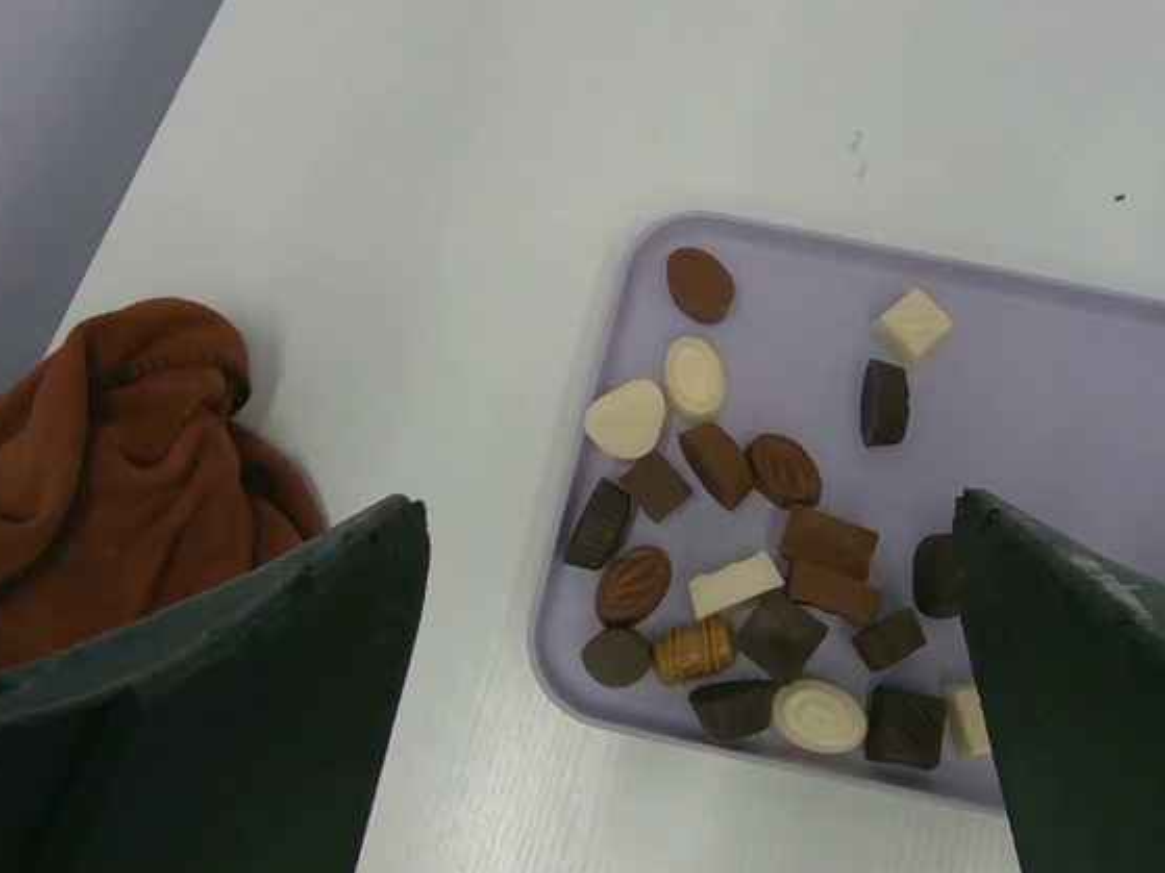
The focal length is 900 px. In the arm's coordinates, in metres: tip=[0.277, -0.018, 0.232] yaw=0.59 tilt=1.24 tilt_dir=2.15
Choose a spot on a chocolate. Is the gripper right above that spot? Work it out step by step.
Chocolate: pixel (884, 413)
Going straight down, the gripper lands at: (690, 633)
Gap right in the image ≈ 0.079 m
Gap up in the image ≈ 0.086 m
Image right, in the arm's axes = (cos(yaw), sin(yaw)) = (cos(0.59), sin(0.59)) = (0.831, 0.556)
Image up, in the arm's axes = (-sin(yaw), cos(yaw)) = (-0.556, 0.831)
Move = gap right × image right + gap up × image up = 0.079 × (0.831, 0.556) + 0.086 × (-0.556, 0.831) = (0.018, 0.115) m
New position = tip + move = (0.277, -0.018) + (0.018, 0.115) = (0.295, 0.097) m
Distance to move = √(0.018² + 0.115²) = 0.116 m
Lined up (within 0.02 m)? 0.116 ≥ 0.02, so no
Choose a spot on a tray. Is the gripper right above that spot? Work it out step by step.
Tray: pixel (1124, 409)
Going straight down, the gripper lands at: (690, 633)
Gap right in the image ≈ 0.188 m
Gap up in the image ≈ 0.093 m
Image right, in the arm's axes = (cos(yaw), sin(yaw)) = (cos(0.59), sin(0.59)) = (0.831, 0.556)
Image up, in the arm's axes = (-sin(yaw), cos(yaw)) = (-0.556, 0.831)
Move = gap right × image right + gap up × image up = 0.188 × (0.831, 0.556) + 0.093 × (-0.556, 0.831) = (0.105, 0.182) m
New position = tip + move = (0.277, -0.018) + (0.105, 0.182) = (0.382, 0.164) m
Distance to move = √(0.105² + 0.182²) = 0.210 m
Lined up (within 0.02 m)? 0.210 ≥ 0.02, so no
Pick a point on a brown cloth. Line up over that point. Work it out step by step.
Brown cloth: pixel (98, 499)
Going straight down, the gripper lands at: (690, 633)
Gap right in the image ≈ -0.206 m
Gap up in the image ≈ 0.043 m
Image right, in the arm's axes = (cos(yaw), sin(yaw)) = (cos(0.59), sin(0.59)) = (0.831, 0.556)
Image up, in the arm's axes = (-sin(yaw), cos(yaw)) = (-0.556, 0.831)
Move = gap right × image right + gap up × image up = -0.206 × (0.831, 0.556) + 0.043 × (-0.556, 0.831) = (-0.195, -0.079) m
New position = tip + move = (0.277, -0.018) + (-0.195, -0.079) = (0.082, -0.097) m
Distance to move = √((-0.195)² + (-0.079)²) = 0.210 m
Lined up before moving (within 0.02 m)? 0.210 ≥ 0.02, so no
